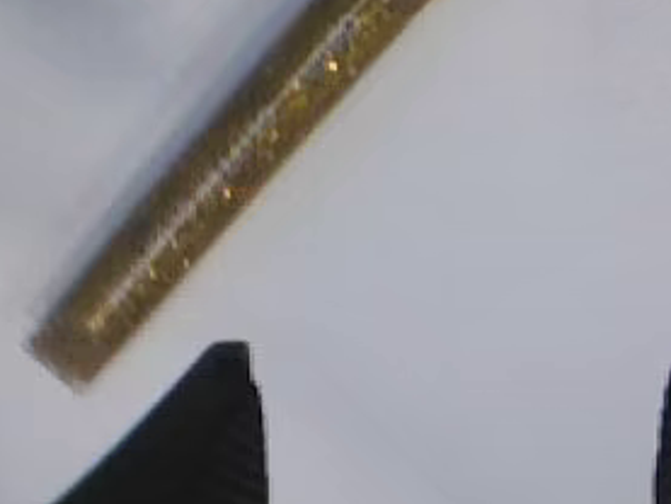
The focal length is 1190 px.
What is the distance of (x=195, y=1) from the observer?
197 millimetres

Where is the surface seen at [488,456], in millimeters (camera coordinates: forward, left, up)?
(231, -29, -39)

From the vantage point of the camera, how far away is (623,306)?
212 mm

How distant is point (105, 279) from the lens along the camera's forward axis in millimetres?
213

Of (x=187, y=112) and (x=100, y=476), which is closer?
(x=100, y=476)

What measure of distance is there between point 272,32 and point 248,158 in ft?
0.07

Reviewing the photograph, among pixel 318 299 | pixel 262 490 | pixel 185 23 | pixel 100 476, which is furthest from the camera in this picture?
pixel 318 299

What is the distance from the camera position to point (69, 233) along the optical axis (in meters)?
0.22

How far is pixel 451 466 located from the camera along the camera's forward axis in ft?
0.76

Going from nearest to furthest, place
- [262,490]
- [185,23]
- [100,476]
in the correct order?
[100,476] → [262,490] → [185,23]

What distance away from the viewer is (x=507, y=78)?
0.640 ft

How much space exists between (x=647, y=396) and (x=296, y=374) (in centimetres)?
6.5

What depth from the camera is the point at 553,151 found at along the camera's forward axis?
0.20 metres

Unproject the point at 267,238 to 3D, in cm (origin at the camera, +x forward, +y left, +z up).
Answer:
(21.6, 1.2, 0.2)

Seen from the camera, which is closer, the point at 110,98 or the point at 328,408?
the point at 110,98

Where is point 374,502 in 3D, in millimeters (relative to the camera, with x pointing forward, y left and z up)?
(239, -8, -48)

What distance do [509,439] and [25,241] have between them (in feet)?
0.32

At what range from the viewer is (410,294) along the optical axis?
21.7cm

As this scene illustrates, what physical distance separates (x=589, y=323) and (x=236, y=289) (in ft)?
0.21

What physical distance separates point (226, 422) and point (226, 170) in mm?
97

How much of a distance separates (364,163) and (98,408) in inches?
2.90

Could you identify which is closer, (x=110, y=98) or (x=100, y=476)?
(x=100, y=476)

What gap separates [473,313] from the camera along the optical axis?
217 millimetres
